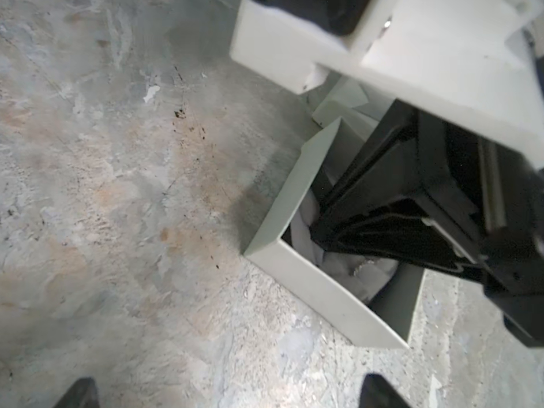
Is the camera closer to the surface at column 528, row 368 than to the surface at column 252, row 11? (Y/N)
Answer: N.
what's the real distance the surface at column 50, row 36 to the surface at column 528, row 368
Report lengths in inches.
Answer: 12.4 in.
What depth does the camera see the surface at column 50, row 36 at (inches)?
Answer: 6.5 in.
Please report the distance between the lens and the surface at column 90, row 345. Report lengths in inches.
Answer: 5.7 in.
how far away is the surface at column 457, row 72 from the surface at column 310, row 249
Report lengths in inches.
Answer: 4.2 in.
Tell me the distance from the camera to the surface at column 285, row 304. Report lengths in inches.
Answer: 7.5 in.
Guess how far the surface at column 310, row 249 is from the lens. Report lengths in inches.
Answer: 7.4 in.
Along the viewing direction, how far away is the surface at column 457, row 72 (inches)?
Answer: 3.9 in.
